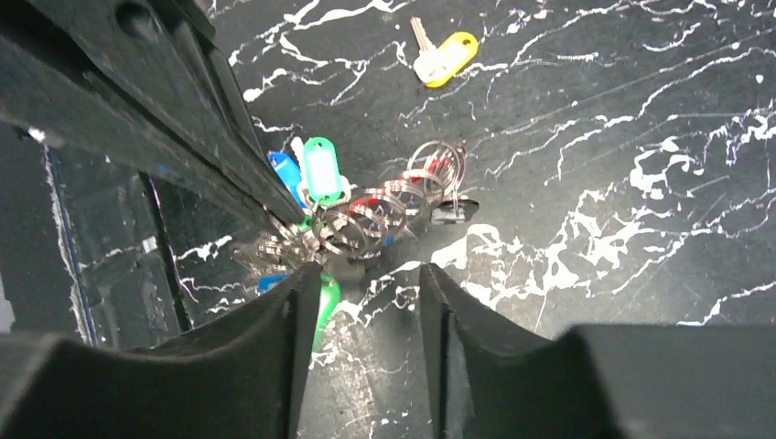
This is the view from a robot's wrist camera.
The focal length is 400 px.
Approach-axis distance from fingertips to the teal-tagged key located at (321, 168), please.
Answer:
12.1 centimetres.
Approach-axis distance from fingertips to the yellow plastic tag located at (459, 48), please.
Answer:
18.8 centimetres.
How far must I translate sideways so my jaws align with the teal-tagged key located at (321, 168)?
Answer:
3.6 centimetres to the left.
